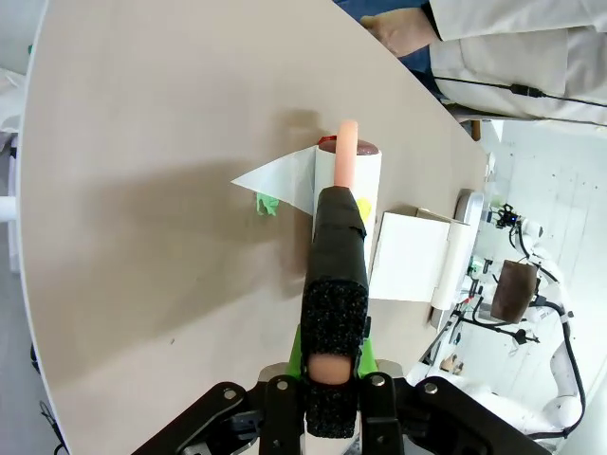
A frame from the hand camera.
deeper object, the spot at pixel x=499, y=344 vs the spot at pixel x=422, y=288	the spot at pixel x=499, y=344
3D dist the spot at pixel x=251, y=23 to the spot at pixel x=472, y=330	14 feet
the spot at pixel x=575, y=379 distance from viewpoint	3 feet
